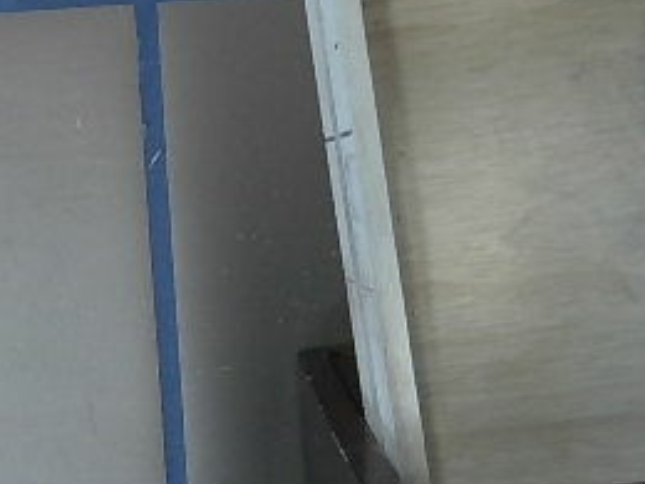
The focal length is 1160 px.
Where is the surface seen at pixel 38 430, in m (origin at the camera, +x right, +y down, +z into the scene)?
(-0.129, 0.086, 0.517)

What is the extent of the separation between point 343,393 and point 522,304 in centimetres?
8.4

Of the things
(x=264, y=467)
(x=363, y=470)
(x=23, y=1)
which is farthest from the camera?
(x=264, y=467)

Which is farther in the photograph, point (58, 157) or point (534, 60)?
point (58, 157)

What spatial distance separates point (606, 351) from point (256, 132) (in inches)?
7.20

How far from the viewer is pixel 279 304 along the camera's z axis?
0.523 meters

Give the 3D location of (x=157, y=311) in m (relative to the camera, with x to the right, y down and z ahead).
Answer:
(-0.074, 0.031, 0.517)

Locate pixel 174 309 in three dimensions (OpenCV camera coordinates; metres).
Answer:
(-0.066, 0.030, 0.518)

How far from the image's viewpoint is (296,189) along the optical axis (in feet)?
1.699

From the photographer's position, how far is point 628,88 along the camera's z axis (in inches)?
16.16

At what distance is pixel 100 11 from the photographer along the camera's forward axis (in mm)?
497

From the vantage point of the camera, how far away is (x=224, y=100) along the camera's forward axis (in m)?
0.509

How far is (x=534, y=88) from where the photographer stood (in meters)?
0.407

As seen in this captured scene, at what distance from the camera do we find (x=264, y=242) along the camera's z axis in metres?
0.519

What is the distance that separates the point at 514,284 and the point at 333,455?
0.087 m

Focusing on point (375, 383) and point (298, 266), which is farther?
point (298, 266)

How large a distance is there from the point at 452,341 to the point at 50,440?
0.210 metres

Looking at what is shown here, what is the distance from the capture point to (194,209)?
51.3 cm

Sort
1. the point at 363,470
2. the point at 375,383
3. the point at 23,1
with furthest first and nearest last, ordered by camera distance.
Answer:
the point at 23,1
the point at 375,383
the point at 363,470

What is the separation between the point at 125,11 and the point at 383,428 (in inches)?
8.75

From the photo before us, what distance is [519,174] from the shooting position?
40.6 centimetres

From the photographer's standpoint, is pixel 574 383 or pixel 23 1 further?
pixel 23 1

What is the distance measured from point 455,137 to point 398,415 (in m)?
0.097
